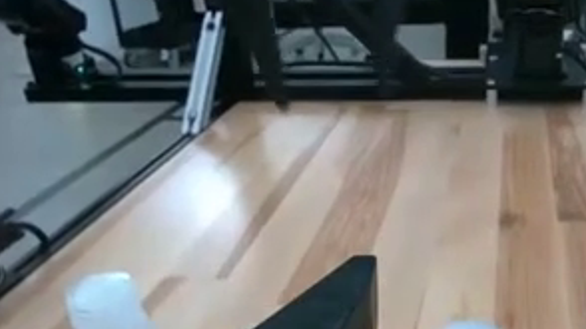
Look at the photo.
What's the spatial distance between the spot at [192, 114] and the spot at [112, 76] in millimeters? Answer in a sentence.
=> A string stretched from the spot at [192, 114] to the spot at [112, 76] would measure 297 mm.
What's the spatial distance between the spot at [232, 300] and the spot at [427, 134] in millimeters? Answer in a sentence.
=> A string stretched from the spot at [232, 300] to the spot at [427, 134] would measure 313 mm.
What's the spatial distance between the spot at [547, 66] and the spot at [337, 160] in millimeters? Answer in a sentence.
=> A string stretched from the spot at [547, 66] to the spot at [337, 160] would measure 280 mm.
